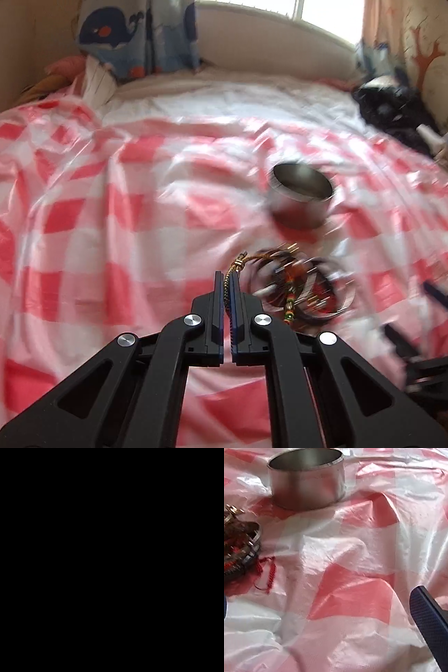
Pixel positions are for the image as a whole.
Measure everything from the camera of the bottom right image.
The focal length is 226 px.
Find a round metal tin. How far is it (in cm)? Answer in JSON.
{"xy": [306, 482], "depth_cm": 24.2}
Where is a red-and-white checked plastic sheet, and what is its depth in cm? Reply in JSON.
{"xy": [390, 561], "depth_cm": 17.8}
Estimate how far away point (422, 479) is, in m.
0.28
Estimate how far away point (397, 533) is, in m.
0.20
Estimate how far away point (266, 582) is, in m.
0.17
